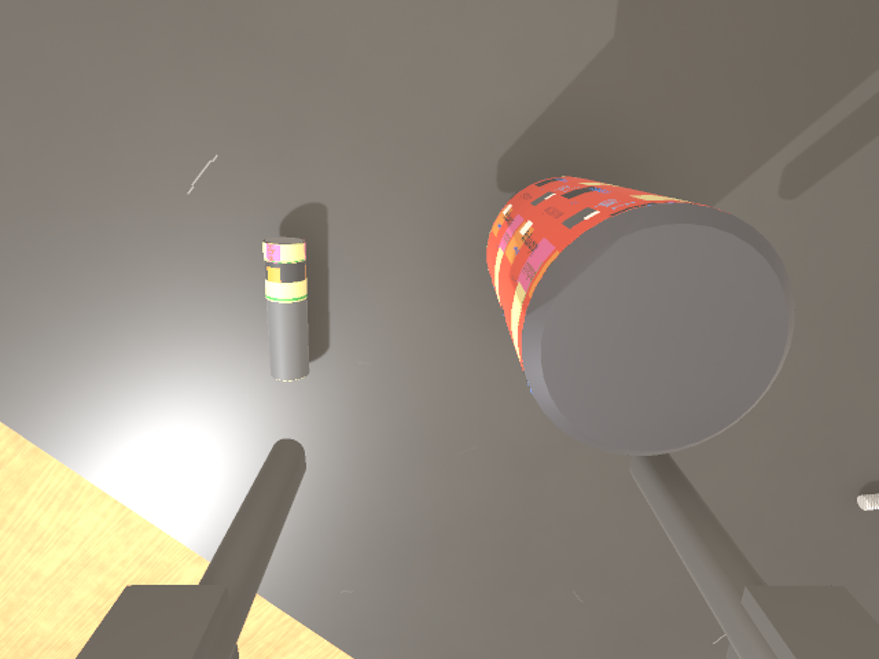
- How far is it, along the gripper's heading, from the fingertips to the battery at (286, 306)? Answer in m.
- 0.076 m
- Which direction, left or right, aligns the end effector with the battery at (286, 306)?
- left
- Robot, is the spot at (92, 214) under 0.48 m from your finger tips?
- yes
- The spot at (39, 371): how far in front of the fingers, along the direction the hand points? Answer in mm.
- 96 mm
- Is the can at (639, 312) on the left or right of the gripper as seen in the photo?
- right
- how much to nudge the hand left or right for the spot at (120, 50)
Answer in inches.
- left: 5.5 in
